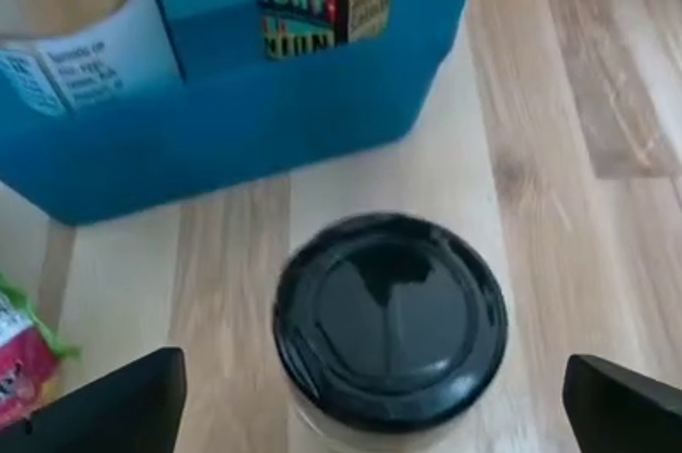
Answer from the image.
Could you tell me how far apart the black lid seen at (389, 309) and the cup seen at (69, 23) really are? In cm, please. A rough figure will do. 13 cm
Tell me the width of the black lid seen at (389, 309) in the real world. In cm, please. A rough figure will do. 4 cm
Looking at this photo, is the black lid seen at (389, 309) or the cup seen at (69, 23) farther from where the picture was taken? The cup
